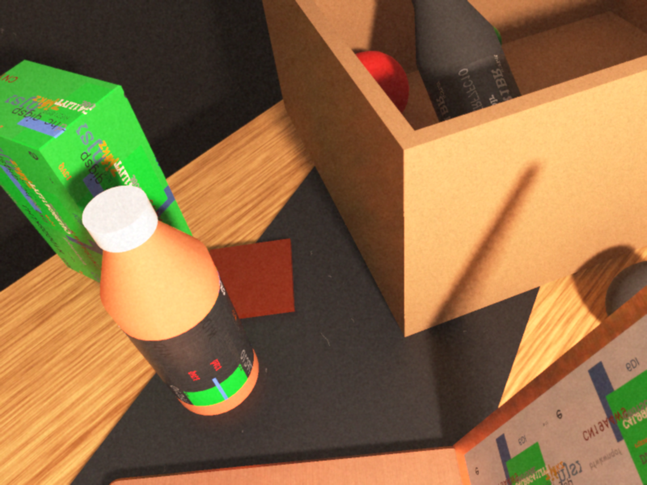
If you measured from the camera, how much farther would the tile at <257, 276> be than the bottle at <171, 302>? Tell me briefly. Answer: About 0.152 m.
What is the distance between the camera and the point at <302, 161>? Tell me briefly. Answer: Roughly 0.504 m from the viewpoint.
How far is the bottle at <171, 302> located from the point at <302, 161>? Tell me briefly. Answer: Approximately 0.275 m.
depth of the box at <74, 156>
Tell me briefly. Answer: Approximately 0.313 m.
